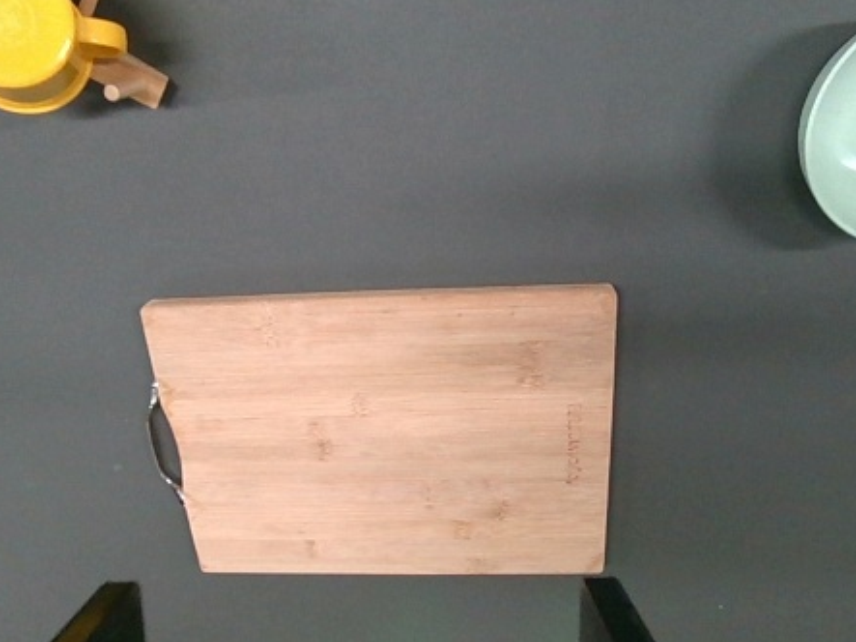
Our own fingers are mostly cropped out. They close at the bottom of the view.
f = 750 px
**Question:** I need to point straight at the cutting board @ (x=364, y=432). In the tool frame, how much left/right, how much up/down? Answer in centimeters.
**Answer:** left 2.5 centimeters; down 3.6 centimeters

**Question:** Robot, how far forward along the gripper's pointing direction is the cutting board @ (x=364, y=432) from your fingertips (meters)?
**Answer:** 0.387 meters

